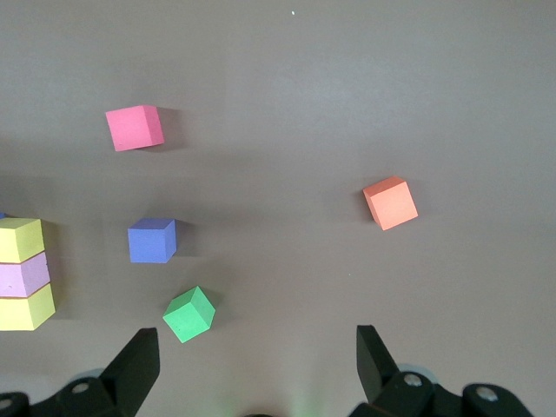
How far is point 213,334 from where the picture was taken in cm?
65.9

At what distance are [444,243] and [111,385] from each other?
2.009 ft

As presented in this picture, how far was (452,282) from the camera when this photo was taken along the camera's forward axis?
2.067 ft

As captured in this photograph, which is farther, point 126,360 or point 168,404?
point 168,404

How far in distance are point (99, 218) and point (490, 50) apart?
711mm

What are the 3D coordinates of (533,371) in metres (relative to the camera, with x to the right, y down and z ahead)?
(0.518, 0.330, 0.681)

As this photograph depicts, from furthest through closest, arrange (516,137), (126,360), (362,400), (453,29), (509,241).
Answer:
(362,400) → (509,241) → (516,137) → (453,29) → (126,360)

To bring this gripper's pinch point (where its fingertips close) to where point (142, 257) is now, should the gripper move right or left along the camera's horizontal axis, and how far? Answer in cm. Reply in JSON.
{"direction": "left", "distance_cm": 21.4}

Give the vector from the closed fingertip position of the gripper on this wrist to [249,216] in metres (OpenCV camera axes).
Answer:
(-0.043, -0.048, 0.433)

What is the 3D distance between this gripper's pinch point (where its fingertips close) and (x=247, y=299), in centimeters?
49.0

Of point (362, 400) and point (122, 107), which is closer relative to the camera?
point (122, 107)

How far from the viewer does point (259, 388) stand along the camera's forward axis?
2.268 feet

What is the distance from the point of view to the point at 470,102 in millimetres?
547

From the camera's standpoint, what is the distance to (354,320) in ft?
2.13

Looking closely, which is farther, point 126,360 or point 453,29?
point 453,29

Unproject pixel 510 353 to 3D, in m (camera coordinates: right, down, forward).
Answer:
(0.464, 0.288, 0.670)

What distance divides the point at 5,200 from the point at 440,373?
2.928ft

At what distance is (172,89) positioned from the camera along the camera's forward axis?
0.54 m

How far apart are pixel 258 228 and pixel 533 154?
0.49 m

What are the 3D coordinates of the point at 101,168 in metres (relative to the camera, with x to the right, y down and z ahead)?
(-0.307, -0.072, 0.574)

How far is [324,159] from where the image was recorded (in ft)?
1.88

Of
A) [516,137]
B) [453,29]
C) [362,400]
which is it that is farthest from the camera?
[362,400]

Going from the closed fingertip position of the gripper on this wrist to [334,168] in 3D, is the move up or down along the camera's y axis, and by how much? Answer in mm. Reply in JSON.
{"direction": "up", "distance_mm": 131}

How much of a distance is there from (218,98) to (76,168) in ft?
0.91

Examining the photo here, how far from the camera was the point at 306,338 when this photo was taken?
26.01 inches

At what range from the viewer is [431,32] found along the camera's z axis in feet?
1.71

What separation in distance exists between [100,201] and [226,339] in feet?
1.15
